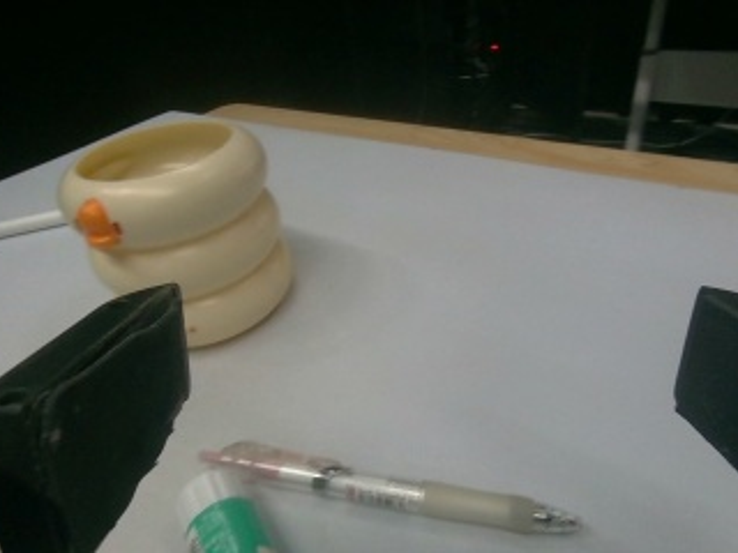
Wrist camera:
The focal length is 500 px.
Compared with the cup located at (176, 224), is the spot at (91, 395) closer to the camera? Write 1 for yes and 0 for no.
1
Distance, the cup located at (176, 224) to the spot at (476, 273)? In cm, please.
16.9 cm
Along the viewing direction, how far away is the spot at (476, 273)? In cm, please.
30.0 cm
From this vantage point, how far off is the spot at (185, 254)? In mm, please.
238 mm
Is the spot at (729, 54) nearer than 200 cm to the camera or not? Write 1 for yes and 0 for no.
1
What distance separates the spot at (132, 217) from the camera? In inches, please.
8.7 in
